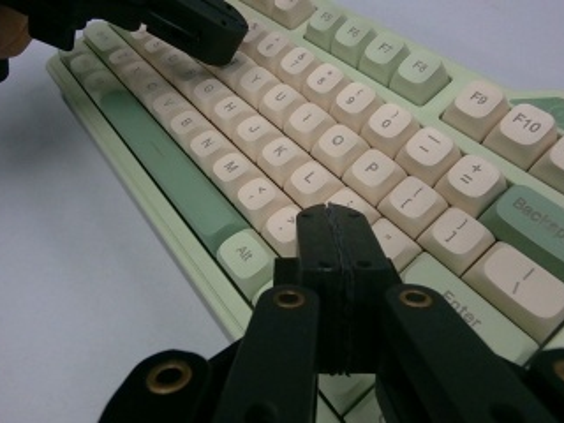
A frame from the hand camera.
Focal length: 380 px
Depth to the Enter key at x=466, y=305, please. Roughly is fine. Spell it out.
eleven centimetres

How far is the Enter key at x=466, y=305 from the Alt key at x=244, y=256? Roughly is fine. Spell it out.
seven centimetres

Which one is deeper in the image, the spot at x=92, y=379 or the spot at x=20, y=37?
the spot at x=20, y=37

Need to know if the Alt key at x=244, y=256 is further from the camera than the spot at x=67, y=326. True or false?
false

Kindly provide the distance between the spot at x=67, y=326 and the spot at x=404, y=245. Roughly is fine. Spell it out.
fifteen centimetres

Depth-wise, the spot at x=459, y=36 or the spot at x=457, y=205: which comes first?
the spot at x=457, y=205

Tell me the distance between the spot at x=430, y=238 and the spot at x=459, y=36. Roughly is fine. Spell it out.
fifteen centimetres

